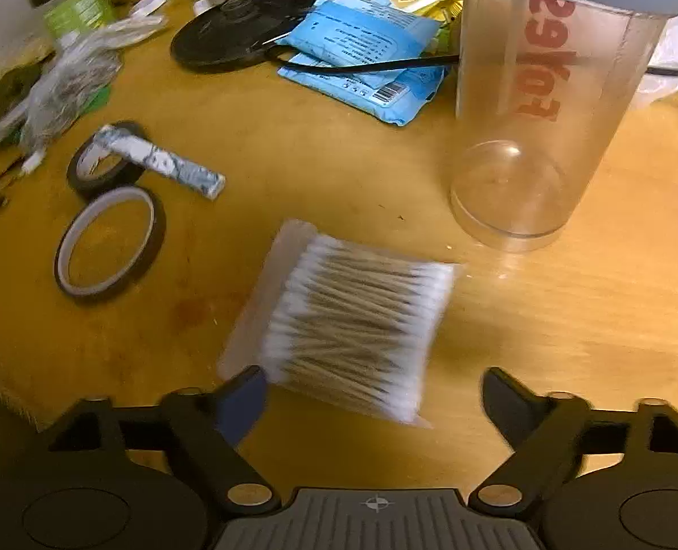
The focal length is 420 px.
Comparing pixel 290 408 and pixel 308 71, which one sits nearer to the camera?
pixel 290 408

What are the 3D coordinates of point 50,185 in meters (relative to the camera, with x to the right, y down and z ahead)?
(-0.238, -0.073, 0.292)

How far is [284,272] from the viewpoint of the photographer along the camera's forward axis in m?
0.221

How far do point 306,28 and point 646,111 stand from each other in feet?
0.896

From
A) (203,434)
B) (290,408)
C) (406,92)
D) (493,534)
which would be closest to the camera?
(493,534)

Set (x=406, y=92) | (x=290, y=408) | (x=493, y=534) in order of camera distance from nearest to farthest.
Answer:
(x=493, y=534), (x=290, y=408), (x=406, y=92)

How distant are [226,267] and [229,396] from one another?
134 millimetres

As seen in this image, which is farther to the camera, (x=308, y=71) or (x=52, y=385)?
(x=308, y=71)

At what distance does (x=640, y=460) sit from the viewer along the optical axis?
0.057 m

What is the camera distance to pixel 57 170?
29.9 centimetres

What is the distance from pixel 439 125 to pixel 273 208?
0.382ft

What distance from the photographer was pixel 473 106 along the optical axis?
159 mm

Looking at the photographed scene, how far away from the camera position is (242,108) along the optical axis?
294mm

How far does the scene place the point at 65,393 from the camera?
199 millimetres

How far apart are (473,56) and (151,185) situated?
0.716 ft

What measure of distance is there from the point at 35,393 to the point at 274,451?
153mm

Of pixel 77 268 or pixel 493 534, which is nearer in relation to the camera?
pixel 493 534

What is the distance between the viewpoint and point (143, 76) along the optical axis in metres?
0.349

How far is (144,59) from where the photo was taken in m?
0.368

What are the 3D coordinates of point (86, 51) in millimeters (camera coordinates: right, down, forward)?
(-266, -228, 347)

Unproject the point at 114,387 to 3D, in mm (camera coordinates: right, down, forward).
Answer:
(-116, 57, 196)

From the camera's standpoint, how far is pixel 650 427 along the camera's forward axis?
68 mm

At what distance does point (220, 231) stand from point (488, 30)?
17.4 centimetres
